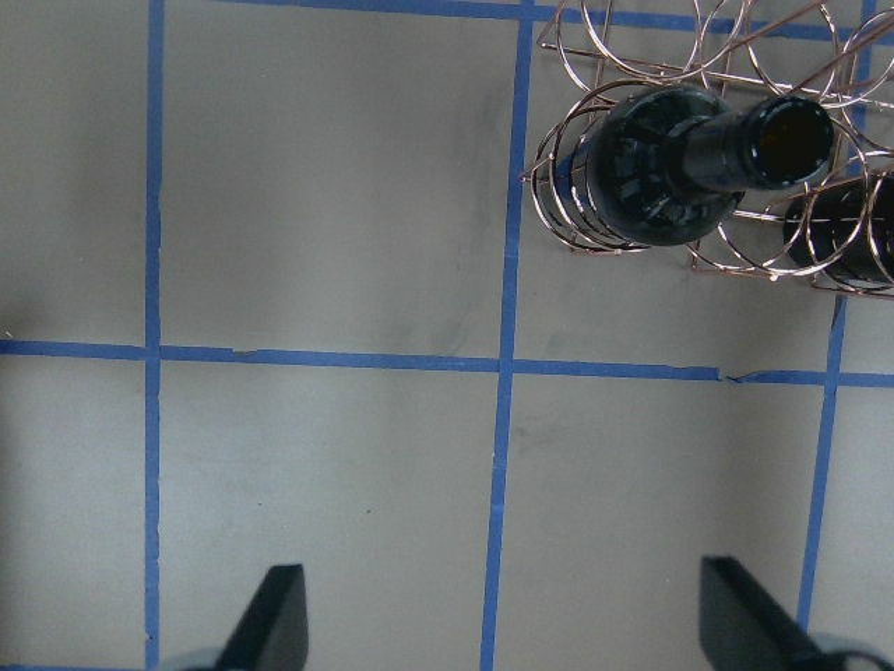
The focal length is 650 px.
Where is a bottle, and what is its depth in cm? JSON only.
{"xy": [662, 168], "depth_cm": 26.5}
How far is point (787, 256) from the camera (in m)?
0.452
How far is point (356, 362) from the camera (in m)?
0.448
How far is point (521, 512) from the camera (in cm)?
46.6
